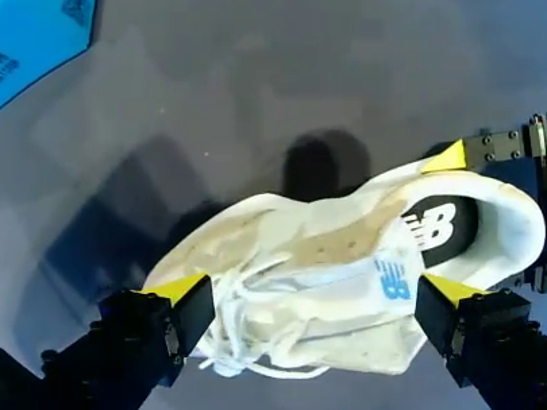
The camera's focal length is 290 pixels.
Please identify which of the point at (472, 333) and the point at (259, 135) is nearest the camera.

point at (472, 333)

Quick one: depth of the point at (489, 14)? (Unit: inches)

7.5

Check whether the distance from the camera to the point at (293, 86) exceeds 16 inches.

no

Of the point at (451, 205) and the point at (118, 15), which sits deeper in the scene?

point at (118, 15)

What's the spatial distance between the point at (293, 86) and the point at (451, 205)? (Unit: inches)

6.1

How far from the camera would you say the point at (114, 115) is? (Unit: inches)

9.3

What is the Euclidean distance between the point at (472, 333) and the point at (114, 115)? (Unit: inches)

11.7

Estimate the distance that separates the point at (489, 14) and the point at (118, 15). (Unit: inches)

16.1

